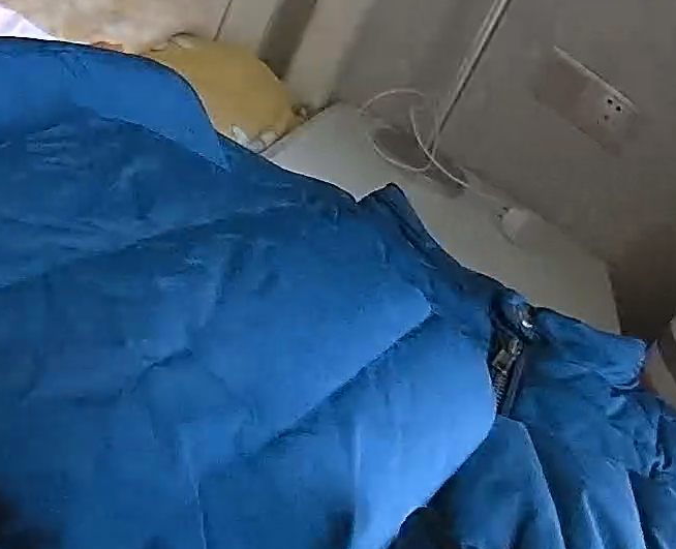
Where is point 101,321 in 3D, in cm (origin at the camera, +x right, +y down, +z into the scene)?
(-4.1, 0.8, 10.5)

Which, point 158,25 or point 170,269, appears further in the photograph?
point 158,25

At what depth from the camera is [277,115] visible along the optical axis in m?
0.87

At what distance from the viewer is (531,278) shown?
808 millimetres

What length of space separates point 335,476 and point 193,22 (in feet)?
3.11

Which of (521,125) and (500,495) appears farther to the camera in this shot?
(521,125)

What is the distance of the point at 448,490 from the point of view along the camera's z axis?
19.1cm

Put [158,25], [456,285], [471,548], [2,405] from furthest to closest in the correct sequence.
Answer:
1. [158,25]
2. [456,285]
3. [471,548]
4. [2,405]

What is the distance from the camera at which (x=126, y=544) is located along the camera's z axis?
86 millimetres

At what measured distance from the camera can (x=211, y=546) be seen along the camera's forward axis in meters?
0.09

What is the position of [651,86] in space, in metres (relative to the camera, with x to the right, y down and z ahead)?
(0.497, -0.301, 0.880)

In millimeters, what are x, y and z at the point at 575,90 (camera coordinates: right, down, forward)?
(376, -290, 920)

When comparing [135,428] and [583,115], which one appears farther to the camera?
[583,115]

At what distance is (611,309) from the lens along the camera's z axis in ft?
2.88

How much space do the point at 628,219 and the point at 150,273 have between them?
1011 mm

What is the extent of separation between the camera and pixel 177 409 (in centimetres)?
10.0

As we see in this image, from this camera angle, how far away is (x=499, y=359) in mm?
284

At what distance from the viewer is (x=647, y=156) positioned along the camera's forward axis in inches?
36.56

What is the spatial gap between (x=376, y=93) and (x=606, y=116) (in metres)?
0.37

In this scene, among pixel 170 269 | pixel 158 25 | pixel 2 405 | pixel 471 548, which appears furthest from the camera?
pixel 158 25

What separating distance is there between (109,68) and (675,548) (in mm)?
280

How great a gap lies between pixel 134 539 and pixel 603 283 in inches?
37.49

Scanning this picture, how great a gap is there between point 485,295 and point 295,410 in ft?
0.74
